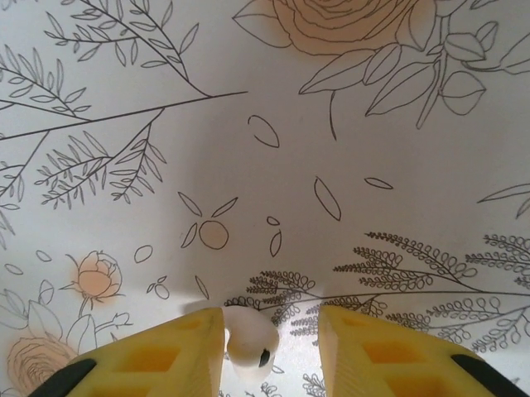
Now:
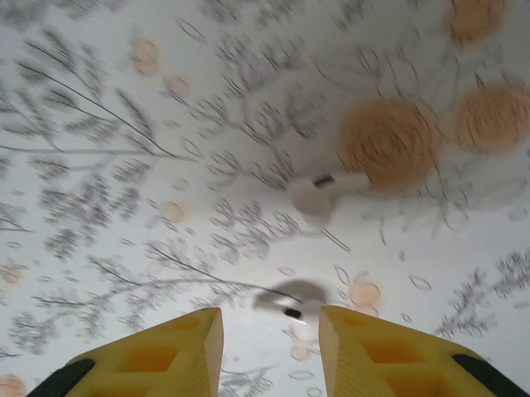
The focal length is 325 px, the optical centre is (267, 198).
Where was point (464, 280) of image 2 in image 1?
out of view
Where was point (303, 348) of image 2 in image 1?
out of view
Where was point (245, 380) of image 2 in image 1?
out of view
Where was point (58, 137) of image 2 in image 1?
out of view
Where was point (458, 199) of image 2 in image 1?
out of view
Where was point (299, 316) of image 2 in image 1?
out of view
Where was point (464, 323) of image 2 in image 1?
out of view
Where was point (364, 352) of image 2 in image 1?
on the gripper
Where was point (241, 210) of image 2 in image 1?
out of view
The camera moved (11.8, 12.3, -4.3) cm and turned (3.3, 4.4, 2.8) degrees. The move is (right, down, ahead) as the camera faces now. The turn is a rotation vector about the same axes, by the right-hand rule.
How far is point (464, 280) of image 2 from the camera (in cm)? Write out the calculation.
Same point in image 1: out of view, so can't triangulate
Depth ~ 13.7 cm
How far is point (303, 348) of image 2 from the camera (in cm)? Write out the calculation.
Same point in image 1: out of view, so can't triangulate
Depth ~ 15.3 cm
